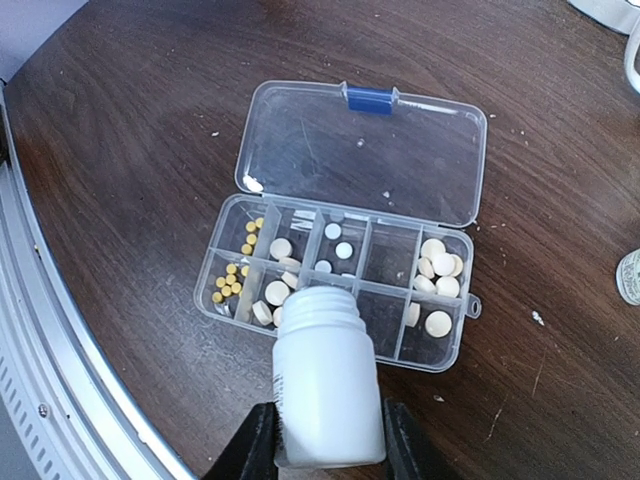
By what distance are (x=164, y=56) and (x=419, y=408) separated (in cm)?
33.7

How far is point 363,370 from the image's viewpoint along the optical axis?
9.0 centimetres

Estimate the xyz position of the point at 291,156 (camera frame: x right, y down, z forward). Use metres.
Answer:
(-0.018, -0.044, 0.181)

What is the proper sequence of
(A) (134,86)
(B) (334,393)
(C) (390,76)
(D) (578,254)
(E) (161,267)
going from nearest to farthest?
(B) (334,393) < (D) (578,254) < (E) (161,267) < (C) (390,76) < (A) (134,86)

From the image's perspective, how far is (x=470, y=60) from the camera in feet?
0.67

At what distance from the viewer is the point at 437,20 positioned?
22.4 centimetres

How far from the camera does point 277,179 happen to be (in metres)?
0.18

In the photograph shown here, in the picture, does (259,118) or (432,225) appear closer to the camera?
(432,225)

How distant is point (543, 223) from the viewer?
0.528 ft

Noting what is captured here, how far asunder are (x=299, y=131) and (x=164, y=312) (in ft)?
0.42

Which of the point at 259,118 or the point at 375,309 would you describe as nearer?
the point at 375,309

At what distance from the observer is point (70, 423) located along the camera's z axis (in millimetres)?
160

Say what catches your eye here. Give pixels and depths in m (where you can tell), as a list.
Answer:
- uncapped white bottle (328,384): 0.084 m
- clear organiser box (340,285)

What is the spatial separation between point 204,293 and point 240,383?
1.96 inches

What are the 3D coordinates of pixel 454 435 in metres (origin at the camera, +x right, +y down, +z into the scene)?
(0.061, 0.094, 0.134)

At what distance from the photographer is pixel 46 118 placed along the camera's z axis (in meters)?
0.28

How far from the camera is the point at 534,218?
16.3 centimetres

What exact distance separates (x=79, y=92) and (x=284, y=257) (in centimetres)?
31.2
